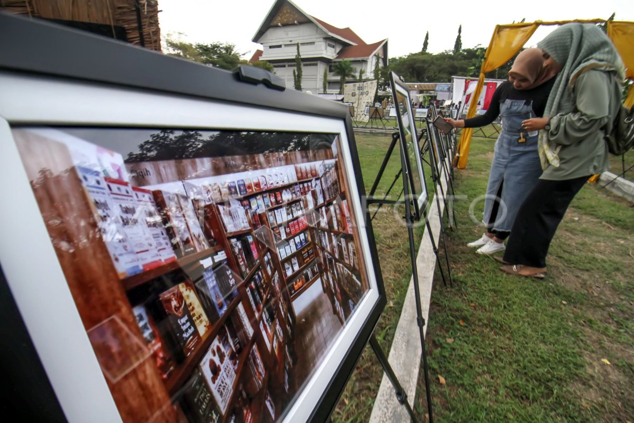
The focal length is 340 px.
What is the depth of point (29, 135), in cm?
47.6
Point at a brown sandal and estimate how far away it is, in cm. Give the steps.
Location: (524, 270)
Opposite edges: (500, 267), (545, 274)
Span in pixels = sqrt((545 - 500)^2 + (274 - 267)^2) = 46 px
Physical span ≈ 26.9 cm
Depth = focal length * physical span / span in pixels = 340 * 26.9 / 46 = 198.8 cm
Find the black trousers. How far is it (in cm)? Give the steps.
Location: (540, 220)
Opposite edges: (514, 264), (567, 180)
Span in pixels = sqrt((567 - 514)^2 + (264 - 180)^2) = 99 px
Physical span ≈ 53.4 cm
Depth = focal length * physical span / span in pixels = 340 * 53.4 / 99 = 183.4 cm
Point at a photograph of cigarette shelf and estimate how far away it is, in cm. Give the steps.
Location: (335, 241)
Opposite edges: (325, 163), (344, 321)
Span in pixels = sqrt((344 - 325)^2 + (321 - 163)^2) = 159 px
Physical span ≈ 40.3 cm
Depth = focal length * physical span / span in pixels = 340 * 40.3 / 159 = 86.2 cm
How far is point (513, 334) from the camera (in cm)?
157.7
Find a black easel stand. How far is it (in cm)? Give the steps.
Location: (386, 201)
Opposite edges: (381, 164), (452, 285)
Span in pixels = sqrt((452 - 381)^2 + (285 - 164)^2) = 140 px
Physical span ≈ 50.5 cm
Depth = focal length * physical span / span in pixels = 340 * 50.5 / 140 = 122.6 cm
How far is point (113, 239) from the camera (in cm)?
52.3
